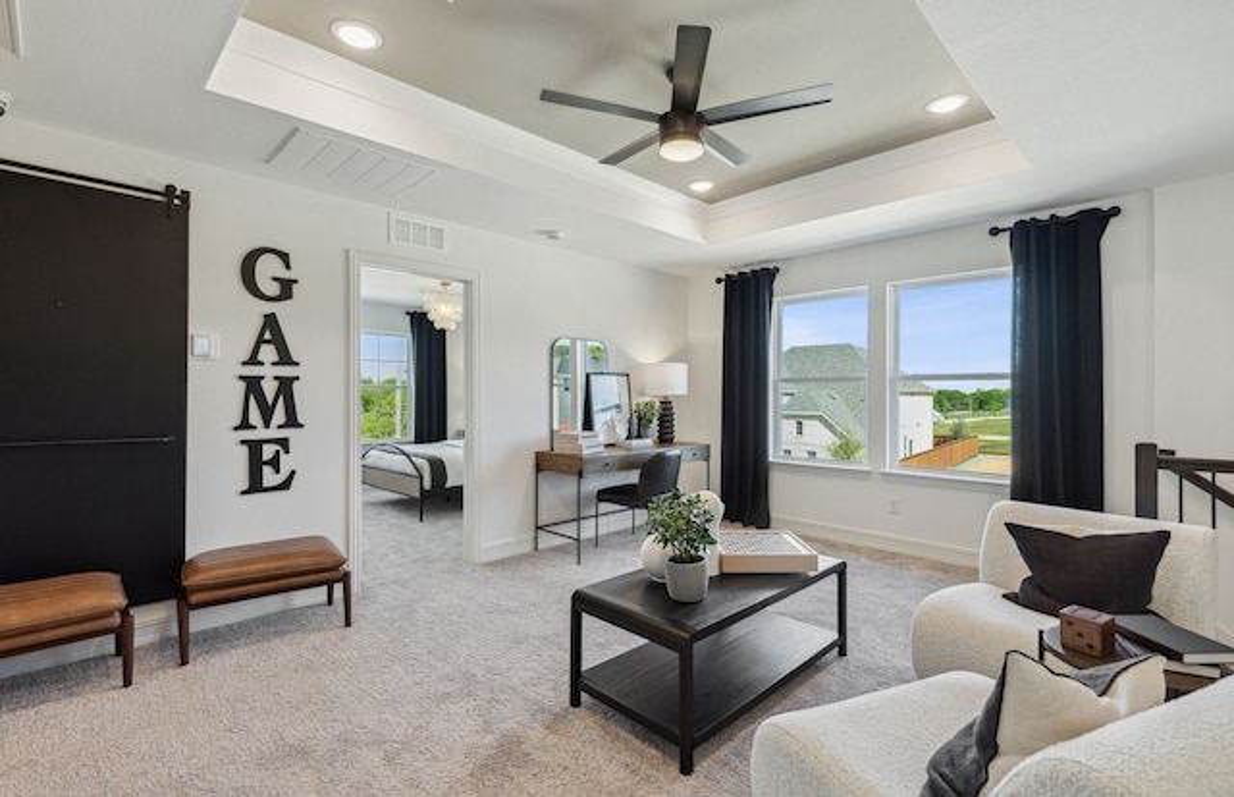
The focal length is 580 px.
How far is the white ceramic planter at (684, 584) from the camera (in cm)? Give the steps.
Endpoints: (665, 580), (709, 580)
Physical size: about 16.0 cm
Size in pixels = 709 - 665 = 44 px
Distance = focal length * physical size / size in pixels = 580 * 16.0 / 44 = 210.9 cm
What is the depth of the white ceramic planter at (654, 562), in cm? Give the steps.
Endpoints: (655, 536), (649, 578)
Physical size: about 16.8 cm
Size in pixels = sqrt((655 - 649)^2 + (578 - 536)^2) = 42 px
Distance = focal length * physical size / size in pixels = 580 * 16.8 / 42 = 232.0 cm
